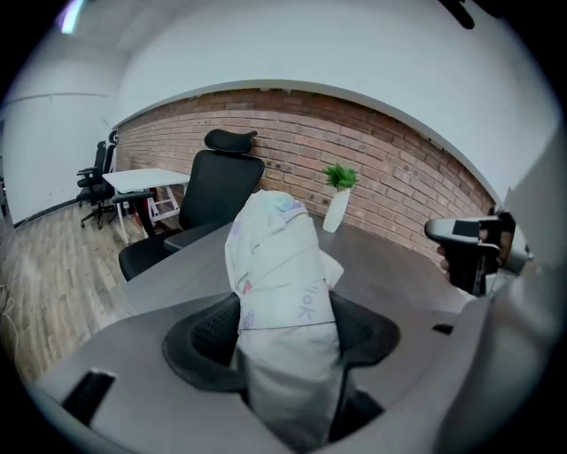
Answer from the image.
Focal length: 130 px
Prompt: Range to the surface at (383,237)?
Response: Somewhere near 73.5 cm.

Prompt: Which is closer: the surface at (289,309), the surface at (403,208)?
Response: The surface at (289,309) is closest.

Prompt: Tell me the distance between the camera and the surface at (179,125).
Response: Depth: 84.3 cm.

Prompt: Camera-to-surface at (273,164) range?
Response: Close to 77.6 cm.

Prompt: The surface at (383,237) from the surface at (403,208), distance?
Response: About 21.7 cm, straight-line.

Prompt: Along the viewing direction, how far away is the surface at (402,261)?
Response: The depth is 51.2 cm.

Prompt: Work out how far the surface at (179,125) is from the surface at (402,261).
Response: It comes to 188.1 cm.

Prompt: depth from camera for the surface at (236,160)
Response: Roughly 69.9 cm.

